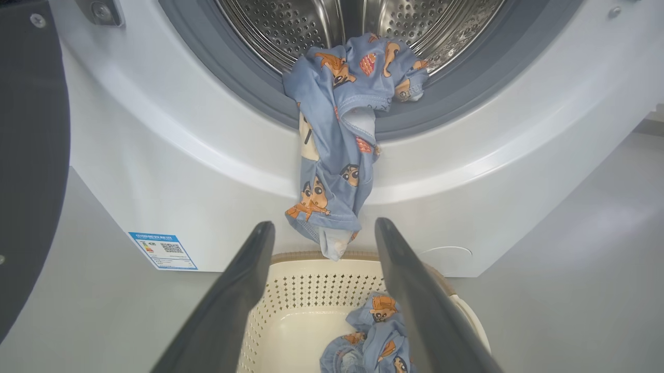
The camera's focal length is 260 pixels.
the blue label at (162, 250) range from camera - 37.4 centimetres
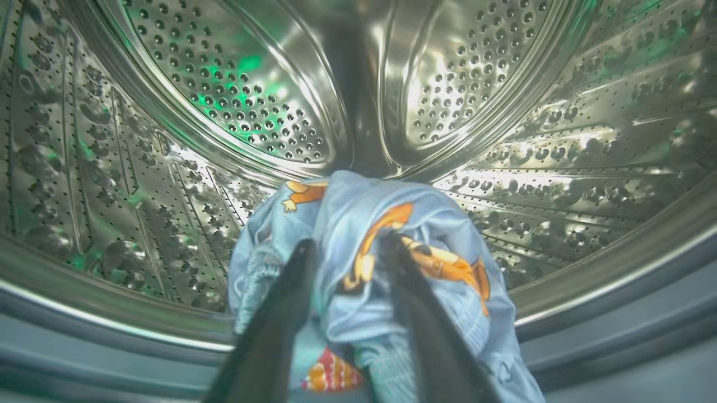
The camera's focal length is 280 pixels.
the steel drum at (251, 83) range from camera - 33.5 centimetres
